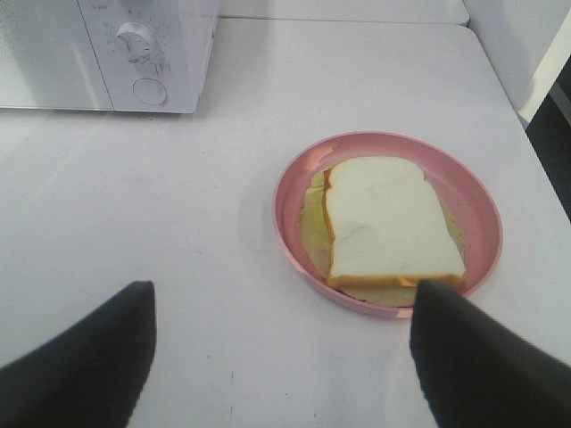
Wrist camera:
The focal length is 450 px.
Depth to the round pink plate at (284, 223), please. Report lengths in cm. 42.5 centimetres
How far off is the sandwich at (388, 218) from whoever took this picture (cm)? 38.4 centimetres
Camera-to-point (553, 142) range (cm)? 167.6 centimetres
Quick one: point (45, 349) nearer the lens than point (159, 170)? yes
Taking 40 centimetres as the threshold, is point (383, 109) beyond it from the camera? yes
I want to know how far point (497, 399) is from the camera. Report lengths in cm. 8.0 centimetres
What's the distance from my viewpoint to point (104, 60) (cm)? 46.3 centimetres
